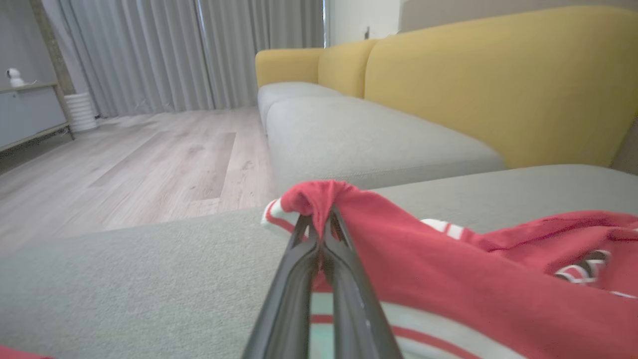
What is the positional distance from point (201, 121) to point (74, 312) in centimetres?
270.7

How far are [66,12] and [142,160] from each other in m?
2.483

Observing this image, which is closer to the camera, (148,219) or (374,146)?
(374,146)

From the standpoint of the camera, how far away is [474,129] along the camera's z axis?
2.425 feet

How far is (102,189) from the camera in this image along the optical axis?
1.224m

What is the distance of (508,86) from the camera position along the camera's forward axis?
62.5cm

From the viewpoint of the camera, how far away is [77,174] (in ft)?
4.594

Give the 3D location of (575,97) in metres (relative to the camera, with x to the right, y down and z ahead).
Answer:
(0.568, -0.207, 0.510)

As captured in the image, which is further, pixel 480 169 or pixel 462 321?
pixel 480 169

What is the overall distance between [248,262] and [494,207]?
0.303 metres

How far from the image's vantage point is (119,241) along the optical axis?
291 mm

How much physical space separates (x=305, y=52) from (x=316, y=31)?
99.1 cm

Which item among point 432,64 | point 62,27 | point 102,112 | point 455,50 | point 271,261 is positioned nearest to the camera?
point 271,261

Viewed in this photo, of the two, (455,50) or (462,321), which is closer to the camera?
(462,321)

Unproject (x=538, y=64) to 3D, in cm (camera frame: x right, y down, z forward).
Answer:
(52.0, -30.1, 55.4)

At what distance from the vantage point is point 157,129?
2285mm

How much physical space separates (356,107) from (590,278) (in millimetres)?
967

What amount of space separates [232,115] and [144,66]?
1305 mm

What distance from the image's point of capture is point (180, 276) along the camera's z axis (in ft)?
0.736

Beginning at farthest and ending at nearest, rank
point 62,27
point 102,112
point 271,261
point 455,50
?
point 102,112
point 62,27
point 455,50
point 271,261

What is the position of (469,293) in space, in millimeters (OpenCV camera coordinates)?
(80, 55, 128)

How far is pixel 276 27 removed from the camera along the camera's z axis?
9.883 ft

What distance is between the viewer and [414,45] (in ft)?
3.269
